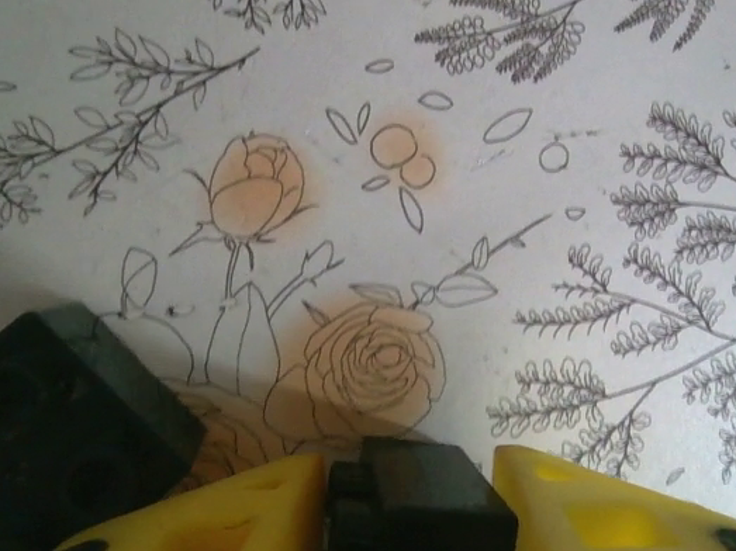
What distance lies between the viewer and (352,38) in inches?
3.93

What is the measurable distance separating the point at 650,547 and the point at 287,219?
0.241 feet

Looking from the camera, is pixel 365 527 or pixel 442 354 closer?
pixel 365 527

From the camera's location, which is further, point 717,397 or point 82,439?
point 717,397

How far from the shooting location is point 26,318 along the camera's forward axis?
0.275 ft

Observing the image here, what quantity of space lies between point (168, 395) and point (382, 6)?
7.9 centimetres

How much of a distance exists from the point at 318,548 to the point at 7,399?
5.1 centimetres

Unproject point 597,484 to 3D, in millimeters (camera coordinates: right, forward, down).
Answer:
(32, 74, 29)

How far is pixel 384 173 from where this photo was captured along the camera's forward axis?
0.332ft

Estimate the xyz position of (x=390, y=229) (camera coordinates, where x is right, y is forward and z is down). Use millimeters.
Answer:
(4, 102, -8)

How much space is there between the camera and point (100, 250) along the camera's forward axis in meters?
0.095

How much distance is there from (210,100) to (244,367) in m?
0.047

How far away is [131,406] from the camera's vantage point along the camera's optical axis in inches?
3.39

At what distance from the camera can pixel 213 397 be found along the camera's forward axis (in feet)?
0.321

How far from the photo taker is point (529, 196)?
10.5cm

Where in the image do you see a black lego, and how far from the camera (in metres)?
(415, 522), 0.069 metres

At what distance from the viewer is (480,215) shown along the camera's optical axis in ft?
0.341

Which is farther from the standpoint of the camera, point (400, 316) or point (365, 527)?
point (400, 316)
